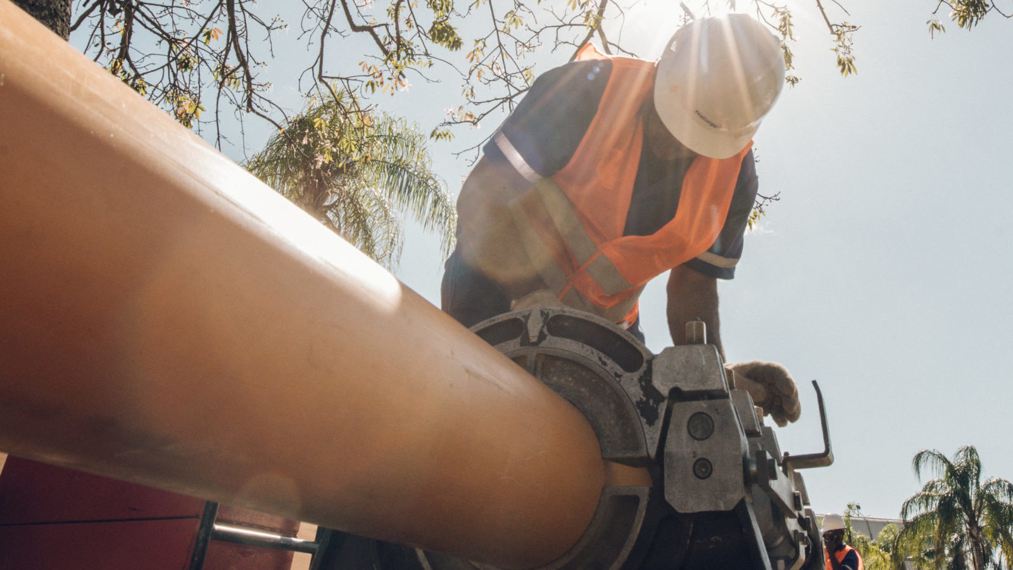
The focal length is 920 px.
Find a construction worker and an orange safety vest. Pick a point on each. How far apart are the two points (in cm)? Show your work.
Construction worker: pixel (624, 188), depth ≈ 165.7 cm
Orange safety vest: pixel (602, 207), depth ≈ 164.9 cm
Gap across the image ≈ 5.4 cm
Depth gap = 165.7 - 164.9 = 0.8 cm
Distance = √(gap across the image² + depth gap²) = √(5.4² + 0.8²) = 5.5 cm
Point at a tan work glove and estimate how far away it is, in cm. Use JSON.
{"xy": [769, 389], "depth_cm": 163.5}
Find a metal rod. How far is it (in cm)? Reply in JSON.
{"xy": [261, 539], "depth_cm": 172.1}
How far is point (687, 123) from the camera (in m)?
1.633
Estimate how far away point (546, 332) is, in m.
1.089
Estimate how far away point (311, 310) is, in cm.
74.8
